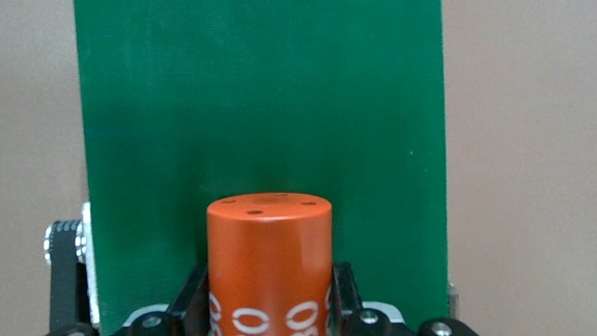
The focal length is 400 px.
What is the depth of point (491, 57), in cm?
26.5
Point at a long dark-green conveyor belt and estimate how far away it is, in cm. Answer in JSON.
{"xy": [259, 87], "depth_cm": 16.2}
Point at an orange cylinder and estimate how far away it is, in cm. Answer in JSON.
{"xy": [269, 295], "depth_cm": 12.5}
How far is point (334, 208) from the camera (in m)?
0.17
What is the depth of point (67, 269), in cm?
17.5
